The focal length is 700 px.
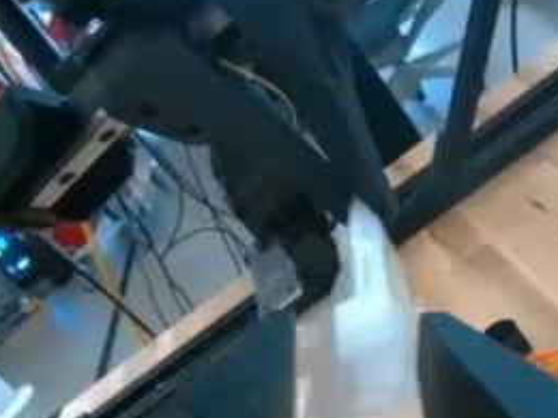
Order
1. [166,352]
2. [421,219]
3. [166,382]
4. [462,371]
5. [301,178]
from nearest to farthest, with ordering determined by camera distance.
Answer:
[462,371]
[301,178]
[421,219]
[166,382]
[166,352]

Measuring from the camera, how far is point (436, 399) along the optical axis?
0.309 feet

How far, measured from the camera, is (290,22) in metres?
0.182

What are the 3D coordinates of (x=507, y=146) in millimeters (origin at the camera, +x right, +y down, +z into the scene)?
(216, -59, 651)

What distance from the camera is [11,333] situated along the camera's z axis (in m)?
4.567

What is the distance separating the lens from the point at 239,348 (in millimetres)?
90

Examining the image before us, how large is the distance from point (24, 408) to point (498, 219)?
3.202 metres

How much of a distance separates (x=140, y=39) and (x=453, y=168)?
51.4cm

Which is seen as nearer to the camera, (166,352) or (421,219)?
(421,219)

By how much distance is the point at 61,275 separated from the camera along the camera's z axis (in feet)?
14.859

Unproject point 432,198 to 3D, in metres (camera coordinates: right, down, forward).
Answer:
(0.148, -0.010, 0.664)

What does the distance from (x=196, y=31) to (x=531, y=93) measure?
59.6cm

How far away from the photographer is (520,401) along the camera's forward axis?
2.87 inches

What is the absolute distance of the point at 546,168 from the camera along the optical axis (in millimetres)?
610

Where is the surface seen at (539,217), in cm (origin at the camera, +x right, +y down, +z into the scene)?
(21.1, 0.7, 55.6)

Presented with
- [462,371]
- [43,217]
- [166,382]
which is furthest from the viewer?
[166,382]

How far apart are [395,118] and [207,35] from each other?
2.937ft

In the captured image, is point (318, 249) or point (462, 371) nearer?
point (462, 371)

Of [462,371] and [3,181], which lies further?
[3,181]

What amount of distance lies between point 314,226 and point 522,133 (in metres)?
0.216

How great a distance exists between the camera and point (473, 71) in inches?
24.76

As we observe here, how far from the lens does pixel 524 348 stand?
0.444 m

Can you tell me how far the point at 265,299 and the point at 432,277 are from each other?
19.0 centimetres
